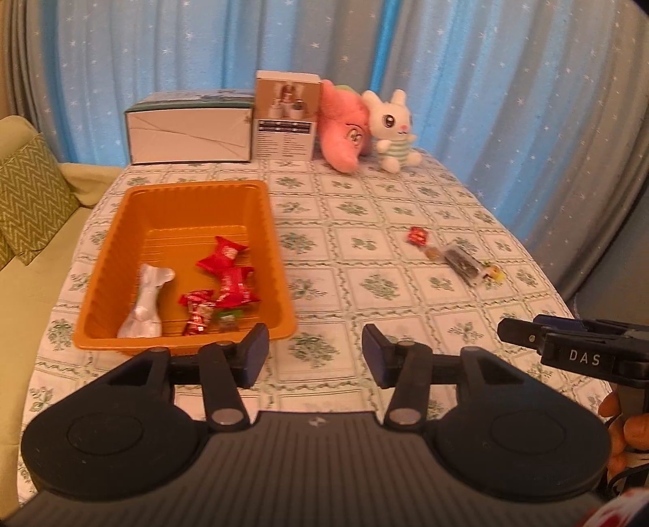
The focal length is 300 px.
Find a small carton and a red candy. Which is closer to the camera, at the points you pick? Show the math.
Small carton: pixel (287, 99), depth ≈ 56.0 cm
Red candy: pixel (226, 251), depth ≈ 37.6 cm
Compare the depths: 37.6 < 56.0
Closer to the camera: red candy
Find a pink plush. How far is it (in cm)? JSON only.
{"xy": [343, 119], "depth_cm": 62.5}
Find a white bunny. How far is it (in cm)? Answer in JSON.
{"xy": [390, 121], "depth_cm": 60.2}
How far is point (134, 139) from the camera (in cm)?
52.2
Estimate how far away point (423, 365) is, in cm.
8.3
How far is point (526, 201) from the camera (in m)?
1.004
